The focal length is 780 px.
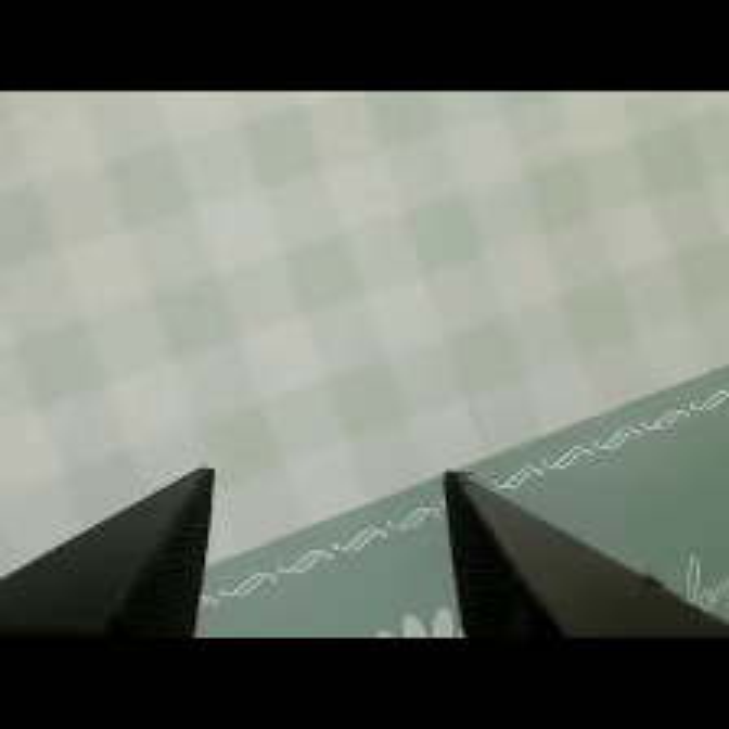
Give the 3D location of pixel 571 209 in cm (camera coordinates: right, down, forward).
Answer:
(14.3, -10.3, 48.4)

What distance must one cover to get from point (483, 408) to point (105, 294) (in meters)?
0.23

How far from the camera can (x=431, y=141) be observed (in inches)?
18.51

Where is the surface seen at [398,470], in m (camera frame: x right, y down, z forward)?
(0.035, 0.055, 0.464)

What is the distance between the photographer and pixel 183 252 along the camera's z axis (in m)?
0.45

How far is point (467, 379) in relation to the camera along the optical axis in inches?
18.55

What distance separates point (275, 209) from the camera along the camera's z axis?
45.4 cm

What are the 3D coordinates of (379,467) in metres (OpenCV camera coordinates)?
(0.023, 0.053, 0.462)

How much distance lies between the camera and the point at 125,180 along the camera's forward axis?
44.0cm

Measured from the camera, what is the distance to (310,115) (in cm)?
45.9

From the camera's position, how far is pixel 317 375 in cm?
45.6

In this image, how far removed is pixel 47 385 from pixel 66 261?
69mm

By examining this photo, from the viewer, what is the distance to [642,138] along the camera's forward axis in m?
0.49

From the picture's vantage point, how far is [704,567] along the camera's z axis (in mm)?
495

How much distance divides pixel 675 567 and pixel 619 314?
0.16m

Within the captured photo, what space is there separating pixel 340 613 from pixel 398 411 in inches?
4.84

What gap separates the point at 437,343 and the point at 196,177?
17.0 cm

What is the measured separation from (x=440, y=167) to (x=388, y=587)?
0.830 feet
